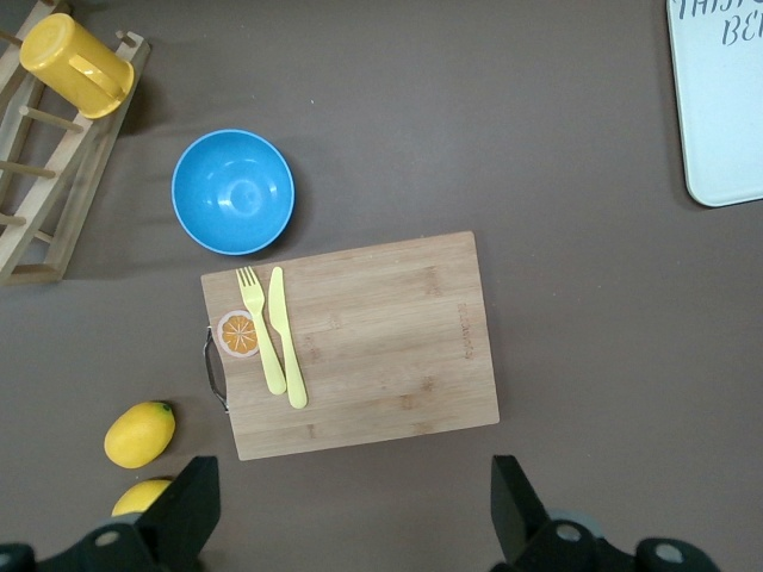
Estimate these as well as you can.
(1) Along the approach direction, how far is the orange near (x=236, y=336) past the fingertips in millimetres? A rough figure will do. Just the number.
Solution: 386
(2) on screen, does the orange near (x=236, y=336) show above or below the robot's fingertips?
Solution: above
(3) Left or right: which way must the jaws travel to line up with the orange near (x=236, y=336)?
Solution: left
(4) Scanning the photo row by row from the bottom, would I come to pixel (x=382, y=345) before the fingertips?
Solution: no
